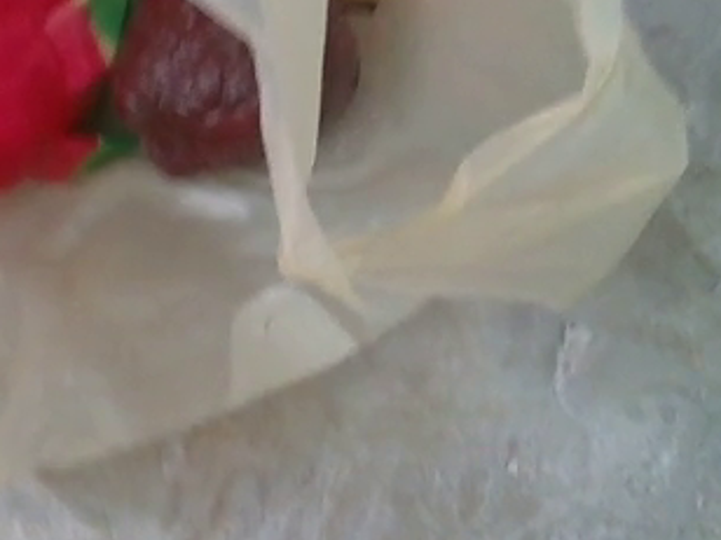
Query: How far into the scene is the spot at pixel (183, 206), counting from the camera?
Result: 32 cm
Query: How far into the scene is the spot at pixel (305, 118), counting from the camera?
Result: 18 cm
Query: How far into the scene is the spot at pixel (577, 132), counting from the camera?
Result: 20 cm
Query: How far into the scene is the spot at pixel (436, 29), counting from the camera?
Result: 34 cm
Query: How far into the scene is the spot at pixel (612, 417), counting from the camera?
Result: 28 cm
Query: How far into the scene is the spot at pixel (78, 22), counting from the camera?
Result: 29 cm
